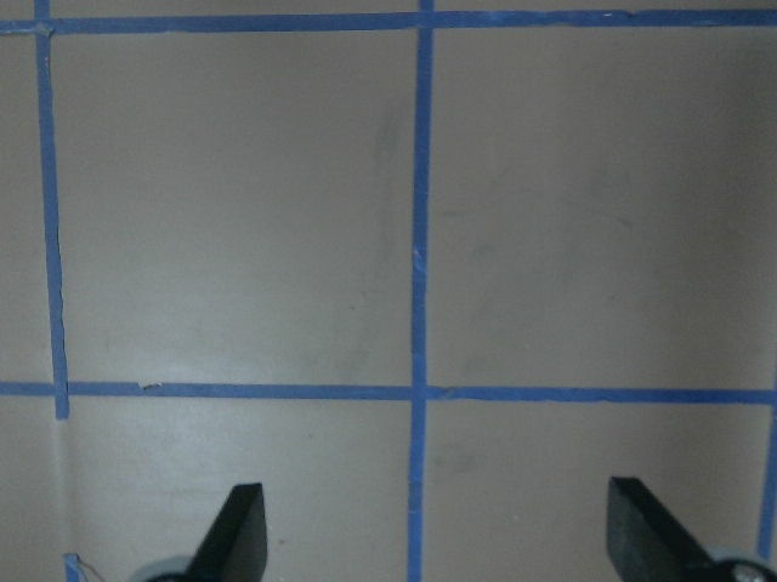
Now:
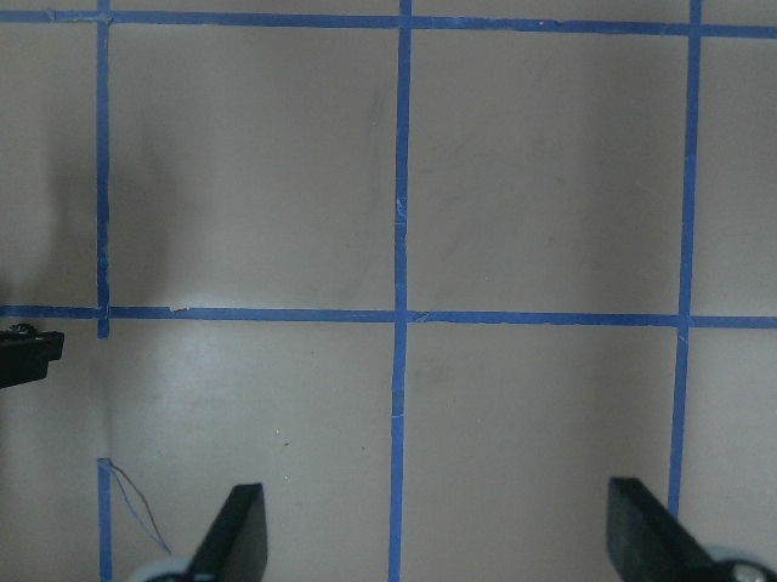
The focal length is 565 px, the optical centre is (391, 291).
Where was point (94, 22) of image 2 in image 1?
[31, 34]
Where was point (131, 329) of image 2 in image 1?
[94, 408]
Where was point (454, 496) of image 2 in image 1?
out of view
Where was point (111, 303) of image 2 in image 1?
[69, 378]
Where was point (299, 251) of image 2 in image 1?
[292, 314]
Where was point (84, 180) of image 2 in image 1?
[29, 229]
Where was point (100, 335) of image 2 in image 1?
[58, 415]
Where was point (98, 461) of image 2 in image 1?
[64, 557]
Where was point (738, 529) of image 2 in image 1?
out of view
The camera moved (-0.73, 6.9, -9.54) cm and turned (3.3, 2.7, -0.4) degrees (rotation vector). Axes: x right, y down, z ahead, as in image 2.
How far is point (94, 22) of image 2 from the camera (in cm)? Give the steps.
Same point in image 1: (31, 34)
Lens distortion: small
Corrected for the turn = (31, 34) rotated by (-3.3, -2.7, 0.4) degrees = (4, 62)
Shift in x = 4 - 94 = -90 px
Pixels from centre = 4 - 391 = -387 px
Depth = (focal length * move right - pixels from centre * move ahead) / shift = (565 * (-0.73) - (-387) * (-9.54)) / (-90) = (-412.45 - 3691.98) / (-90) = -4104.43 / (-90) = 45.6 cm
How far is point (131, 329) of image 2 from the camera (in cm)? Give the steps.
Same point in image 1: (94, 408)
Lens distortion: small
Corrected for the turn = (94, 408) rotated by (-3.3, -2.7, 0.4) degrees = (54, 444)
Shift in y = 444 - 329 = 115 px
Pixels from centre = 444 - 291 = 153 px
Depth = (focal length * move down - pixels from centre * move ahead) / shift = (565 * 6.9 - 153 * (-9.54)) / 115 = (3898.5 - (-1459.62)) / 115 = 5358.12 / 115 = 46.6 cm
